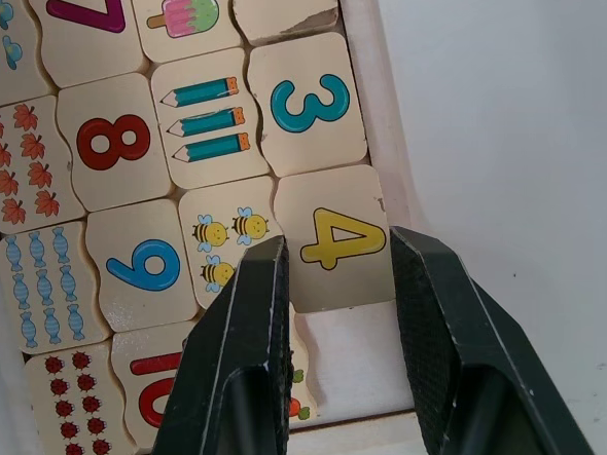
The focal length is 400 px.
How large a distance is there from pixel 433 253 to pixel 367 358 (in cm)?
5.0

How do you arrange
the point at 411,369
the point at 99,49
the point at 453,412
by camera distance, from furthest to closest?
the point at 99,49, the point at 411,369, the point at 453,412

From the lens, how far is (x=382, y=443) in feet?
0.400

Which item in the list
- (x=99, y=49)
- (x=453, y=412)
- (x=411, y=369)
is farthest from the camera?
(x=99, y=49)

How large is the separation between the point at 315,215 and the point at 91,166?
0.216ft

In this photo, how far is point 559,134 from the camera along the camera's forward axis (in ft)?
0.358

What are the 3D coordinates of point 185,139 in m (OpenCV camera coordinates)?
(-0.033, -0.025, 0.110)

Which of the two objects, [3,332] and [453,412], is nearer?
[453,412]

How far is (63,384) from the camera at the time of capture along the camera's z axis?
0.392 ft

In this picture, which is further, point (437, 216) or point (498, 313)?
point (437, 216)

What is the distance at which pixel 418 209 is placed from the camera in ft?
0.368

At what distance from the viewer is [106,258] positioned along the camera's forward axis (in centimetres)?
11.5

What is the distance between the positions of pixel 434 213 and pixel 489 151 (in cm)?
2.3

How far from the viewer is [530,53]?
0.350 ft

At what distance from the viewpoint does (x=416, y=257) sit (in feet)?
0.266

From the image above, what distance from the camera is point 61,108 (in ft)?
0.362

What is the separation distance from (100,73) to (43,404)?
0.101 metres

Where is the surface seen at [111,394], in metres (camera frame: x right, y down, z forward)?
(-0.058, 0.051, 0.119)

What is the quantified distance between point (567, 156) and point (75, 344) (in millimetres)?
151

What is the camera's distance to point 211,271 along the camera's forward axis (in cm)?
11.4

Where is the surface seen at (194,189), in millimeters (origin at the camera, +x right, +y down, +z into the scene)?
(-31, -11, 112)

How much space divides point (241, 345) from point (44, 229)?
0.085 meters

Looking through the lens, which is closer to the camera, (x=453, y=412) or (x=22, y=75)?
(x=453, y=412)
